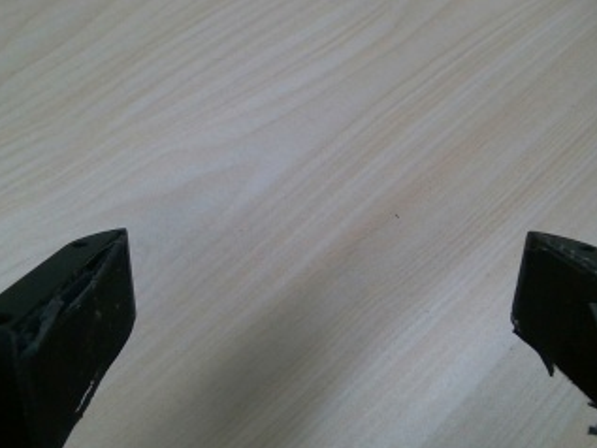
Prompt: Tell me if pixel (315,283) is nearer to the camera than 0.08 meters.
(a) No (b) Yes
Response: (a)

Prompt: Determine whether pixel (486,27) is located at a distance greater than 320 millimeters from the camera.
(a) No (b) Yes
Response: (a)

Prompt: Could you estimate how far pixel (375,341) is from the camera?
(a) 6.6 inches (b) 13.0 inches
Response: (a)

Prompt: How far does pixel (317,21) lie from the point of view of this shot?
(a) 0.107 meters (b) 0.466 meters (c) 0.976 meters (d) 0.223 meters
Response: (d)

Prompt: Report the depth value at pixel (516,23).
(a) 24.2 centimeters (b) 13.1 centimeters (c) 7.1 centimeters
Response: (a)

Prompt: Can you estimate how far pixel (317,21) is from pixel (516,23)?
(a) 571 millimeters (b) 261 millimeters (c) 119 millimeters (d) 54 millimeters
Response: (c)

